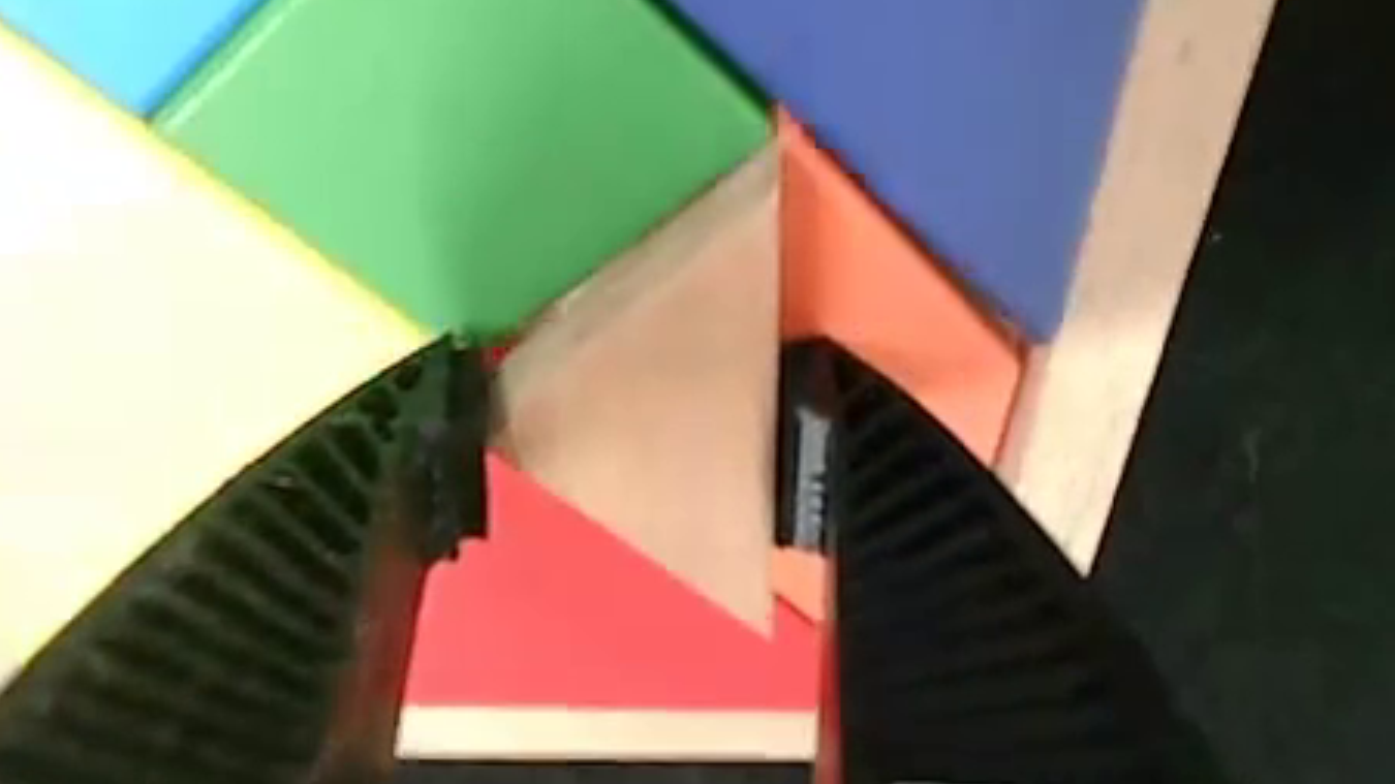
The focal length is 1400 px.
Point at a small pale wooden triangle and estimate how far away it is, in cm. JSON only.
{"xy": [640, 379], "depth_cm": 12.1}
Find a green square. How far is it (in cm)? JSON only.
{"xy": [463, 106], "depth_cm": 11.5}
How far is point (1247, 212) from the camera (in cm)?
12.9
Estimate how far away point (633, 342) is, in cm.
11.9
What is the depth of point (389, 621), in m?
0.101
